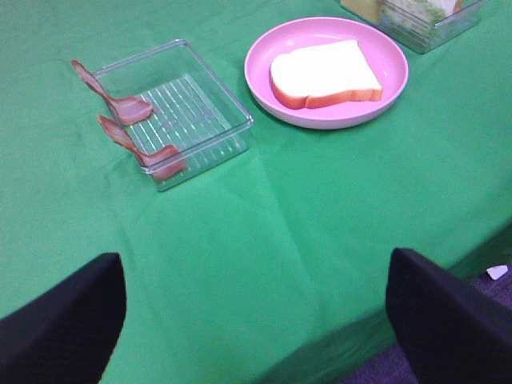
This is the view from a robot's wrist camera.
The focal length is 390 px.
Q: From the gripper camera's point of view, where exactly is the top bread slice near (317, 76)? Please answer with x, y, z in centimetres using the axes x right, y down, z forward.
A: [8.0, -12.5, 50.6]
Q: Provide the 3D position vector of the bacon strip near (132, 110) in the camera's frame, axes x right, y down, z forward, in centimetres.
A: [-16.0, -8.4, 51.9]
